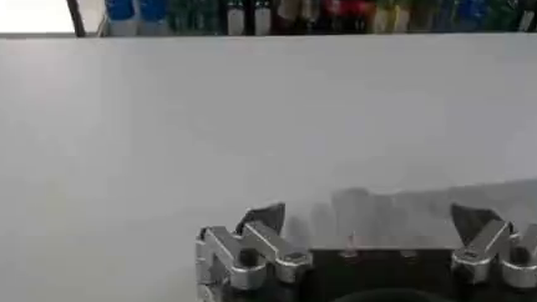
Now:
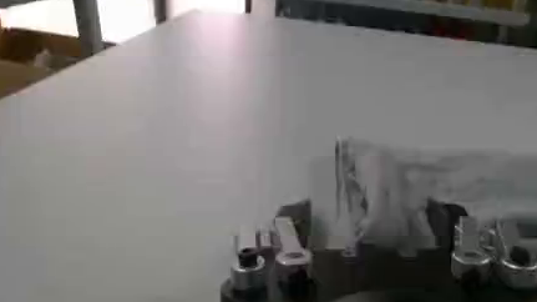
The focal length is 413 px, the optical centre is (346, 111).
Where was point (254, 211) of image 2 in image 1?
out of view
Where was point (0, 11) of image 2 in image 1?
out of view
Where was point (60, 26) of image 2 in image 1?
out of view
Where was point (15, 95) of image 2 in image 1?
out of view
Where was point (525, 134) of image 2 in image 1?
out of view
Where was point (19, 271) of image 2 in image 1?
out of view
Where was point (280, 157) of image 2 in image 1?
out of view
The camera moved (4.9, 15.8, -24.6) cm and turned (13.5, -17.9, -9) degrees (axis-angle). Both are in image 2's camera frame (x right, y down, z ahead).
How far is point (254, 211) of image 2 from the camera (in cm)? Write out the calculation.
Same point in image 1: out of view, so can't triangulate
Depth by eye ≈ 23.5 cm
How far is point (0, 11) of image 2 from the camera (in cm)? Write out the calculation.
Same point in image 1: out of view, so can't triangulate
Depth by eye ≈ 213.0 cm
